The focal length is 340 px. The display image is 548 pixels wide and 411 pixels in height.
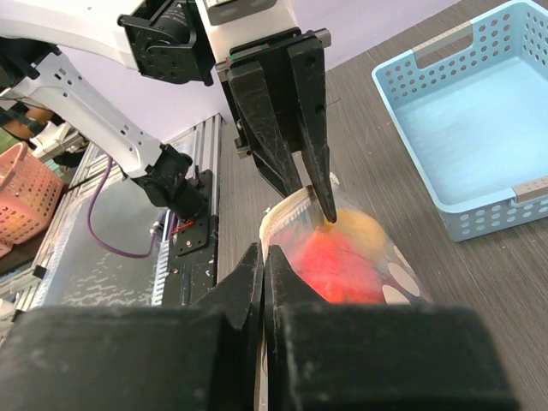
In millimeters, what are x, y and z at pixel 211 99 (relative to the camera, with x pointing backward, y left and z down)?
(-828, 142, -270)

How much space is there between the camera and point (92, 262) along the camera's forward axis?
0.74 metres

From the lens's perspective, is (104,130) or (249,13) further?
(104,130)

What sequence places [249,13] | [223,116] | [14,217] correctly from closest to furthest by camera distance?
1. [249,13]
2. [223,116]
3. [14,217]

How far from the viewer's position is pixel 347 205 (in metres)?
0.27

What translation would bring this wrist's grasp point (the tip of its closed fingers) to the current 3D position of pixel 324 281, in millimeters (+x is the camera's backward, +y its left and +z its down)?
(-70, -38, 29)

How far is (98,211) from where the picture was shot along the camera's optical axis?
2.854 feet

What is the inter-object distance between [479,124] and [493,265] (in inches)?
8.34

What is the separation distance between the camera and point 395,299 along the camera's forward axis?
23.8 centimetres

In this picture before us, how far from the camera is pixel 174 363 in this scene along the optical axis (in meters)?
0.03

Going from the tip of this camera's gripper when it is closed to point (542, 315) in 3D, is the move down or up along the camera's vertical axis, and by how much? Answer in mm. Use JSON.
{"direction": "down", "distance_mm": 81}

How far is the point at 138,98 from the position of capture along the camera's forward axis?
31.79 inches

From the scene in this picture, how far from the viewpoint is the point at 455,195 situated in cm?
41.5

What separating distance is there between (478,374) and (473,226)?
38.1cm

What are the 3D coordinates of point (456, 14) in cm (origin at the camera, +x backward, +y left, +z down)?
(-62.4, -35.2, -36.6)

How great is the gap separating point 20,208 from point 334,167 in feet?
2.95

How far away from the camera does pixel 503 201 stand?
308 mm

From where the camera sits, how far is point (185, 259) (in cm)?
59.1

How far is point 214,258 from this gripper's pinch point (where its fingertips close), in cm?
42.8

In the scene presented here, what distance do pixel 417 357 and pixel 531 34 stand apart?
1.923 feet

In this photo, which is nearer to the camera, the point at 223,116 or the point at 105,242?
the point at 105,242

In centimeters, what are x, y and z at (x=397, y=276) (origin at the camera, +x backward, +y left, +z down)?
(-26.0, -9.9, 5.2)

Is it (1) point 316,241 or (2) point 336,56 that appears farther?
(2) point 336,56

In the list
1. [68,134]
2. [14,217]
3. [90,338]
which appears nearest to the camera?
[90,338]

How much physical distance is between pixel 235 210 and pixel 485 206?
39.9cm

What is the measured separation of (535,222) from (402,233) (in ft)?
0.45

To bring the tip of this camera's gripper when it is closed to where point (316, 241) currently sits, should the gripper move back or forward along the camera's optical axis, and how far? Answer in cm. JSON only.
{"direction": "forward", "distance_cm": 8.5}
